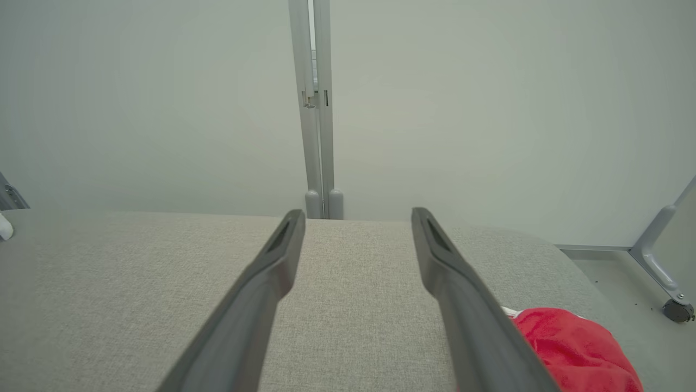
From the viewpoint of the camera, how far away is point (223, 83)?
56.4 cm

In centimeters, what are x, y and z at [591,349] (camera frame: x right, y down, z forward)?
(19.8, 12.5, 20.7)

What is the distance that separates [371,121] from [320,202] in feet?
0.82

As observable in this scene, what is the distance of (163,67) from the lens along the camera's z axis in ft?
1.80

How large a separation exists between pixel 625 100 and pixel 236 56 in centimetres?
80.0

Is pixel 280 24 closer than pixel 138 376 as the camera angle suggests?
No

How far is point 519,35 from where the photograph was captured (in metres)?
0.49

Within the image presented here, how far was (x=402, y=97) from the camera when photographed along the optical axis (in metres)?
0.56

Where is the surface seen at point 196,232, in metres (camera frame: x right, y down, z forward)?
(-0.220, 0.054, 0.387)

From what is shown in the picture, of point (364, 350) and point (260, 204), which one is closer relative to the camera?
point (364, 350)

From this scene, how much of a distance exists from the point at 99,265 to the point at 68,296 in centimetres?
4.8

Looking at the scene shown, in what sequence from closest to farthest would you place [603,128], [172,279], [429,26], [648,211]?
1. [172,279]
2. [429,26]
3. [603,128]
4. [648,211]

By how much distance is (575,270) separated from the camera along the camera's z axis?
13.53 inches

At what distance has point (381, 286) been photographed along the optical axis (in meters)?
0.30

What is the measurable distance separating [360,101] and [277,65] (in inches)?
7.32

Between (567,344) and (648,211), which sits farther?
(648,211)

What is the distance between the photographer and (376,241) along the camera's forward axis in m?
0.37

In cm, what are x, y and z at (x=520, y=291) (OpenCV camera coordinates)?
(19.7, 10.9, 30.1)

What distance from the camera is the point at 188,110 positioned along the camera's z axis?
0.60 m

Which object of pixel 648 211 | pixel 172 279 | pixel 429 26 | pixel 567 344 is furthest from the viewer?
pixel 648 211

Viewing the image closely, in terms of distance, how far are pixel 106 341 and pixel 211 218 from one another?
0.695 ft

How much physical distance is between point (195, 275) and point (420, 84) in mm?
515

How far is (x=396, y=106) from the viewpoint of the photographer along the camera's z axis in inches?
22.60
